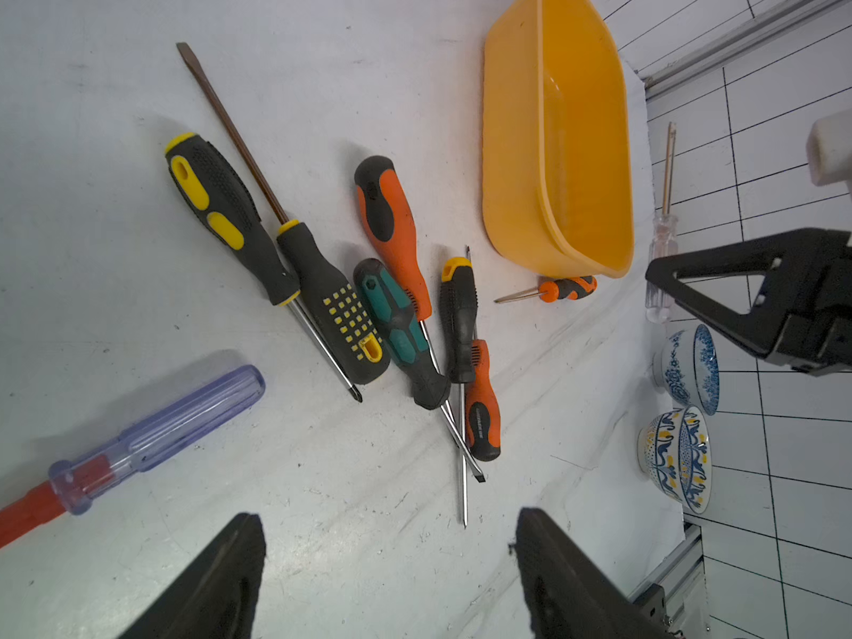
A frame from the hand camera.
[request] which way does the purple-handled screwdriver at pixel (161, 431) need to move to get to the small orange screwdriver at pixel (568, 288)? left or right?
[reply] right
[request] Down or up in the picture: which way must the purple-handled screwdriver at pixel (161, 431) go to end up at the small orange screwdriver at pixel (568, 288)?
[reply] up
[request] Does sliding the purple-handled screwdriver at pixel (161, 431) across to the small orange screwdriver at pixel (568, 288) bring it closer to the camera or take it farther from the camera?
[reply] farther
